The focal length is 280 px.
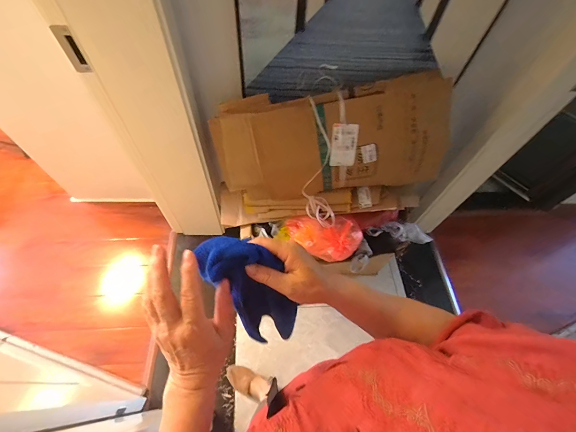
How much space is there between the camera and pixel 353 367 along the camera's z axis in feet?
1.018

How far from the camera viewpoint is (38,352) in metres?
1.137

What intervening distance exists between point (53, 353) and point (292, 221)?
46.22 inches

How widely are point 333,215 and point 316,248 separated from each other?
0.454ft

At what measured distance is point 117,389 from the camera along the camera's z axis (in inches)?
41.54

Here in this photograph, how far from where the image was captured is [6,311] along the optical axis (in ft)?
4.359

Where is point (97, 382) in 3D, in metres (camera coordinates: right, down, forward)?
(-0.702, 0.614, 1.026)

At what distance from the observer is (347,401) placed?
0.276 m

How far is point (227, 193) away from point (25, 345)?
1.063 m

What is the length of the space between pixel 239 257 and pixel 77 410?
2.838ft

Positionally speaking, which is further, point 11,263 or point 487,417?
point 11,263

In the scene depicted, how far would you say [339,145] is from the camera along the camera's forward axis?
2.848 ft

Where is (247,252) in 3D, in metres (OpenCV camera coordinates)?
(-0.048, 0.043, 0.328)

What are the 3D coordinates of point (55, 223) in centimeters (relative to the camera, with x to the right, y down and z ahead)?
(-138.5, 4.6, 165.6)

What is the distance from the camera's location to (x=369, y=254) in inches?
42.81

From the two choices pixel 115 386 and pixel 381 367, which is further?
pixel 115 386

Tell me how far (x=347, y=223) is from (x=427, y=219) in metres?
1.208

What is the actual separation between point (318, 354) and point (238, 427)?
413 millimetres

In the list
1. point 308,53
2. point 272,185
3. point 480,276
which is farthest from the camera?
point 480,276

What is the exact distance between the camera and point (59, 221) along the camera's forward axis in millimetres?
1659

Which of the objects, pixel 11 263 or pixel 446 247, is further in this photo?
pixel 446 247

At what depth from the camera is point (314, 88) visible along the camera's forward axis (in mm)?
920

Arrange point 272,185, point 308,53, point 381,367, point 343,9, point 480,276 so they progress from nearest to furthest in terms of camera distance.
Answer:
point 381,367
point 343,9
point 308,53
point 272,185
point 480,276
